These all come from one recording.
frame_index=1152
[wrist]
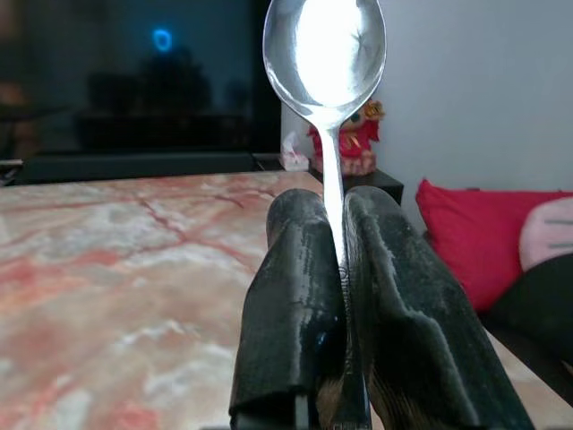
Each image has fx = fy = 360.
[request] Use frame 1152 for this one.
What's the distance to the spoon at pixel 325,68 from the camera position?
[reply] roughly 0.117 metres
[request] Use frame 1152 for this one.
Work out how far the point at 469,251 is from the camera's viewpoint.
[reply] roughly 0.832 metres
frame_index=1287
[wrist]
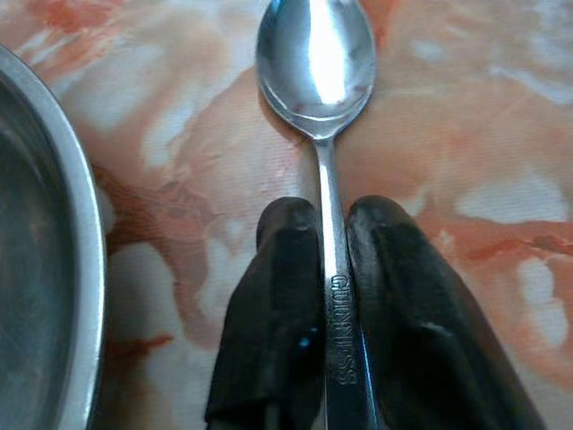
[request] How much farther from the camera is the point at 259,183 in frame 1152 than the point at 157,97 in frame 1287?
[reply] 0.681 metres
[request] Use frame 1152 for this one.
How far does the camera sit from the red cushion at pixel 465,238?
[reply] roughly 0.845 metres
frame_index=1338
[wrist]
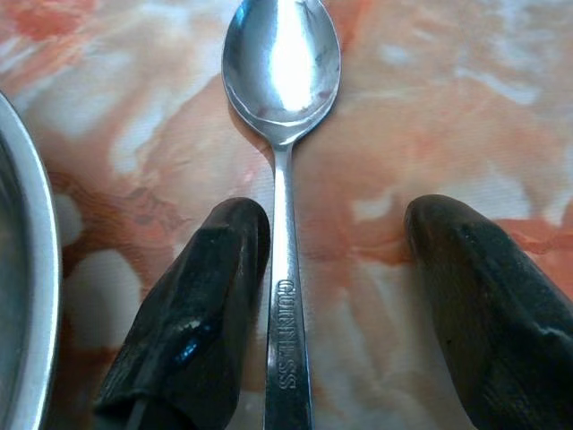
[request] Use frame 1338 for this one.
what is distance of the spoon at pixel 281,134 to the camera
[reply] roughly 0.103 metres
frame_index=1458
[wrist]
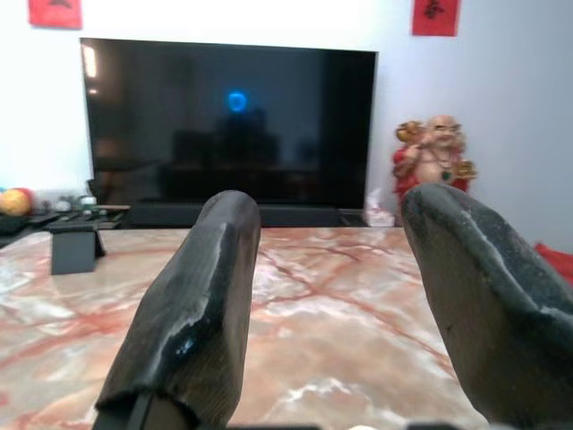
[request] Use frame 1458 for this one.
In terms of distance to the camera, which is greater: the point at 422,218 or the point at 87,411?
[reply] the point at 87,411
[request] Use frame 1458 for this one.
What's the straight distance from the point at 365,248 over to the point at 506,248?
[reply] roughly 0.675 metres
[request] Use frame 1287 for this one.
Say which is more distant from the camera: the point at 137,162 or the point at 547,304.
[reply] the point at 137,162
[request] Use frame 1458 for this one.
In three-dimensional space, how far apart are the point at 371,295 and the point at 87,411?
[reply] roughly 0.376 metres
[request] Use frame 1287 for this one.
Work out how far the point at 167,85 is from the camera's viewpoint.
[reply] roughly 0.122 metres
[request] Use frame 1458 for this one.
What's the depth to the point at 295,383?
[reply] roughly 0.346 metres
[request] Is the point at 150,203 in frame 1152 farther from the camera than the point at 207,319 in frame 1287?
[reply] yes
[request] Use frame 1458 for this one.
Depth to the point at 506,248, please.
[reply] roughly 0.065 metres
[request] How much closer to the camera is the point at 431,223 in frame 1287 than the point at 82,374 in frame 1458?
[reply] 0.252 metres
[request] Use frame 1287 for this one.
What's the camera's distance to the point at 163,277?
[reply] roughly 0.098 metres
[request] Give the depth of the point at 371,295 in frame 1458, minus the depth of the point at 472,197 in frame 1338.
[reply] 0.421 metres
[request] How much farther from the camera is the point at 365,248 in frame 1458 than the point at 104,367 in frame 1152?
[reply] 0.412 metres
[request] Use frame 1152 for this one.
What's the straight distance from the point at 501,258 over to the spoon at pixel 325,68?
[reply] roughly 0.869 metres
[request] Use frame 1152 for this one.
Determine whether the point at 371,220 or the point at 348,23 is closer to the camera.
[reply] the point at 371,220
